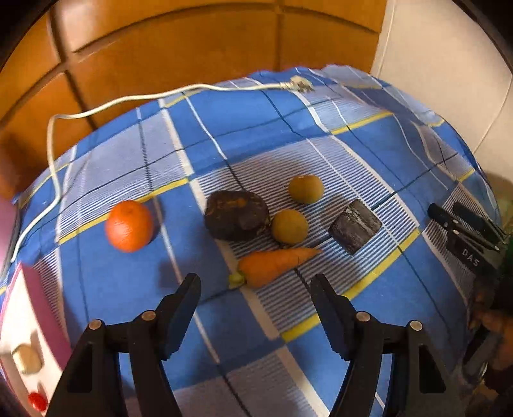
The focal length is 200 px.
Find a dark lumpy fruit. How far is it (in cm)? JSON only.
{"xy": [236, 215], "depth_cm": 12.6}
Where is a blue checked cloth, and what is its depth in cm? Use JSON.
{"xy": [256, 135], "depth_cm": 20.6}
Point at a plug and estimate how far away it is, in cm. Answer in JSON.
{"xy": [297, 86], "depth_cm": 25.2}
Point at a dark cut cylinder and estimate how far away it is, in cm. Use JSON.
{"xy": [355, 226], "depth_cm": 11.9}
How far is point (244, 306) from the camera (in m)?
0.121
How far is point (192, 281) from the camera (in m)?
0.099
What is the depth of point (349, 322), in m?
0.067
